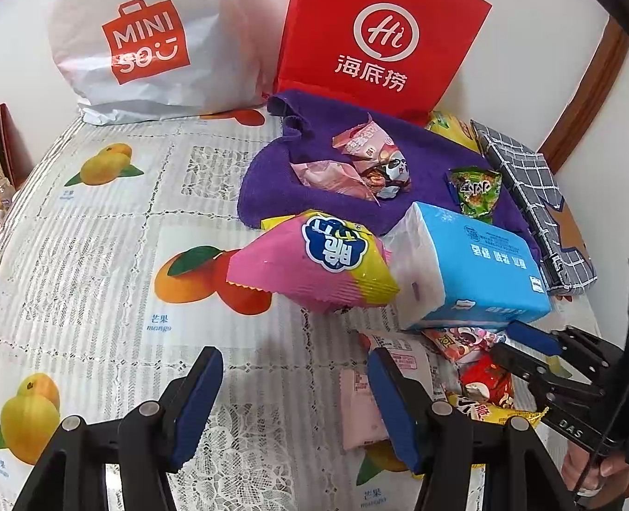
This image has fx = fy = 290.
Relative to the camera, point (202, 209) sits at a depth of twenty-two centimetres.
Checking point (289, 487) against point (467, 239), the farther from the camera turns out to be point (467, 239).
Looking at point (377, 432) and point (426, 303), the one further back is point (426, 303).
